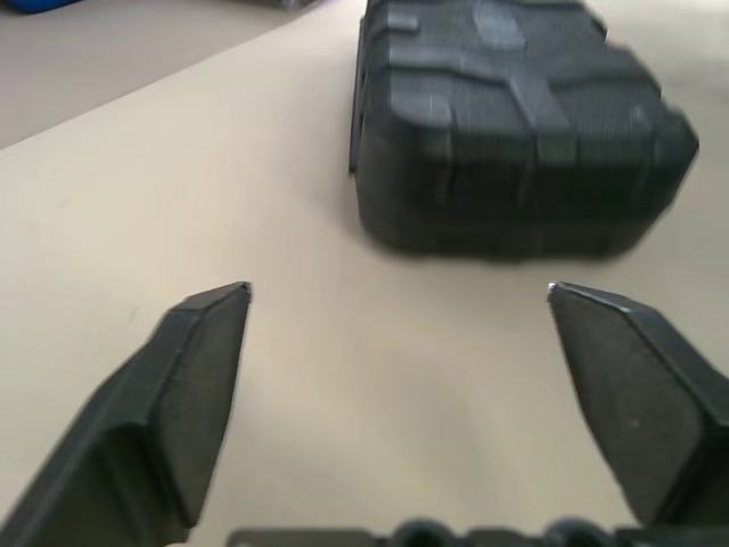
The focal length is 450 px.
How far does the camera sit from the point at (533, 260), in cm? 18.1cm
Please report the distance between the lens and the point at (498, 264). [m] 0.178m
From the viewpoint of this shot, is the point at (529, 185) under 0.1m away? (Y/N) N
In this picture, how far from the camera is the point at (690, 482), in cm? 6.1cm
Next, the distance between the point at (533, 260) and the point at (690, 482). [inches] 5.0in
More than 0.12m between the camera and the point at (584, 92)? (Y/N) Y
